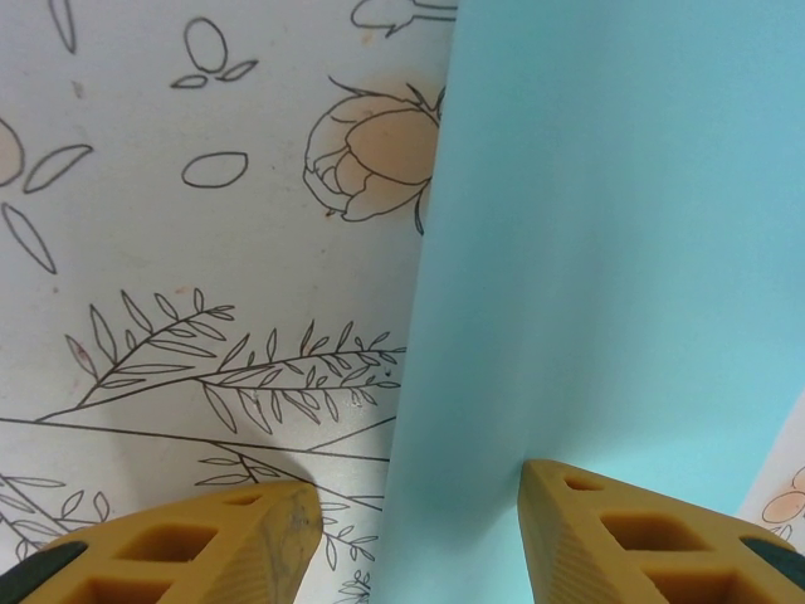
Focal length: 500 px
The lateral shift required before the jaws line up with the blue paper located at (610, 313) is 3.4 centimeters to the right.
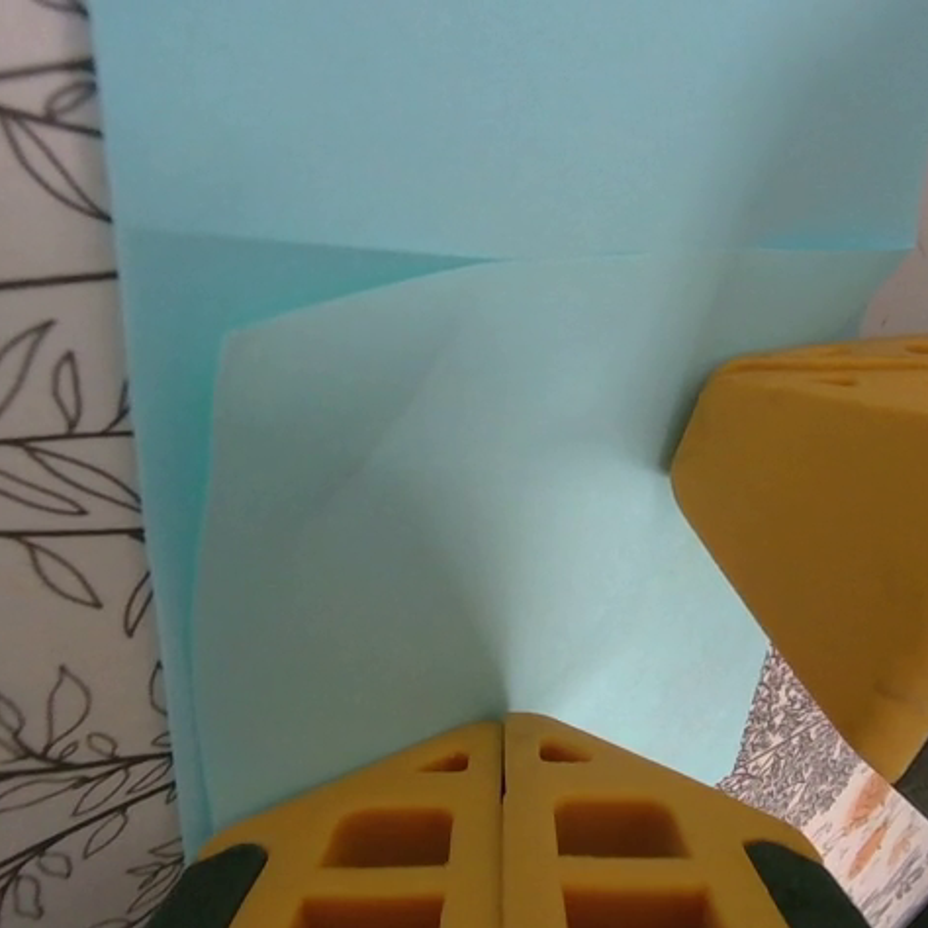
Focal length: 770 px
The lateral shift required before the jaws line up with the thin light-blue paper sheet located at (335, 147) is 1.2 centimeters to the left.
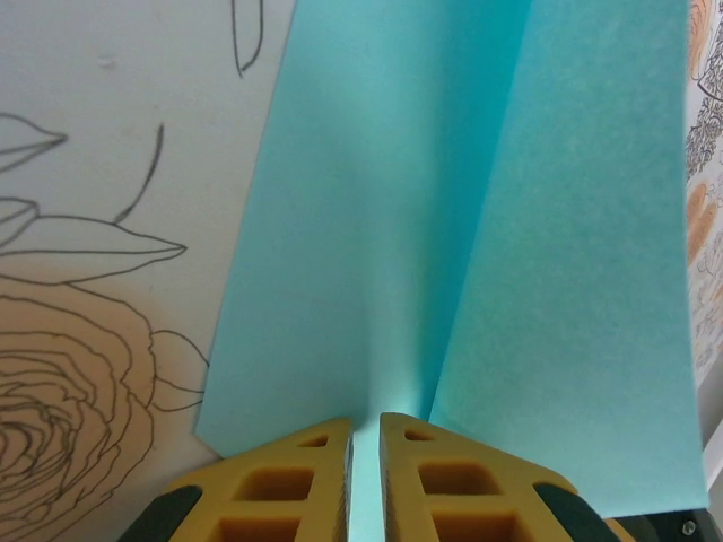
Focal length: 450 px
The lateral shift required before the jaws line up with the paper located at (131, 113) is 2.5 centimeters to the left.
